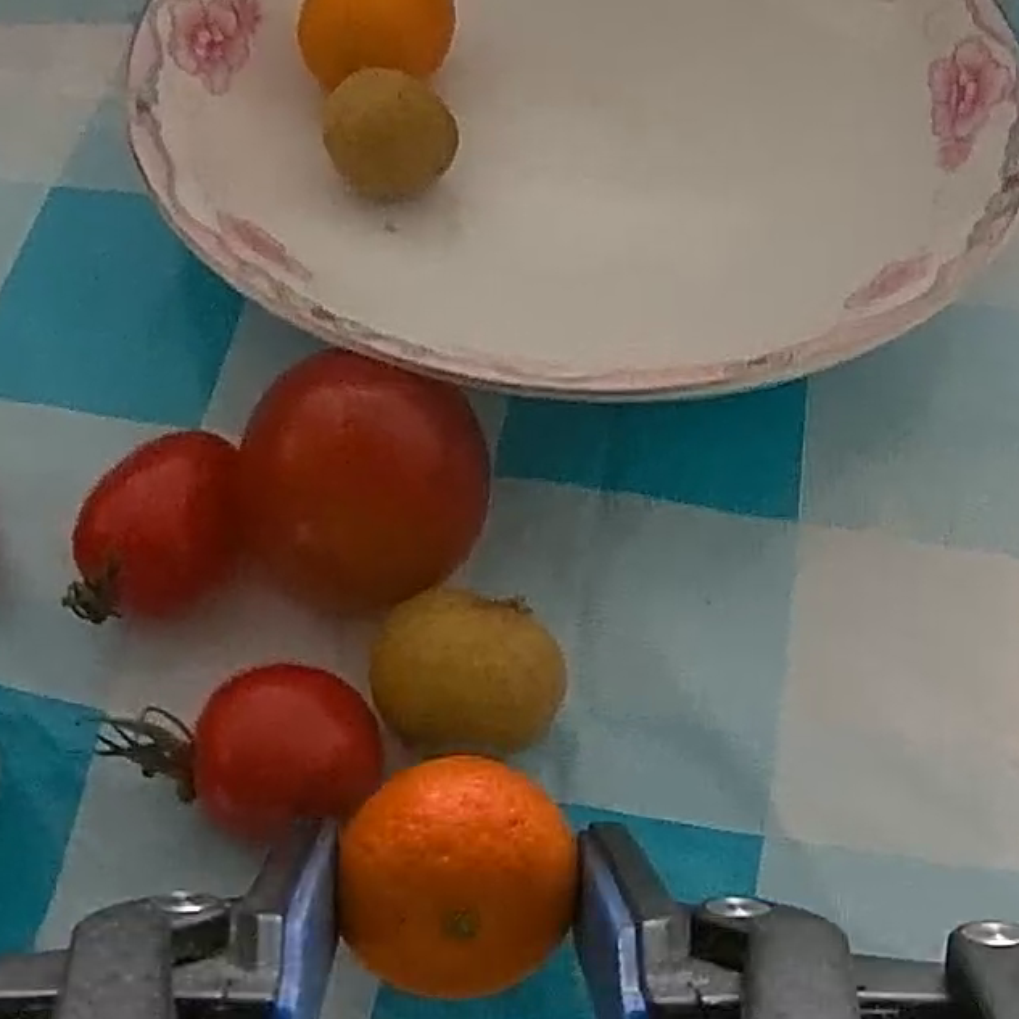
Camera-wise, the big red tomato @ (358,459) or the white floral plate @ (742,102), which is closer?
The big red tomato.
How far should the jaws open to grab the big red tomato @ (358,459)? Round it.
4 cm.
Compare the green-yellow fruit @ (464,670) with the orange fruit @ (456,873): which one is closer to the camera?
The orange fruit.
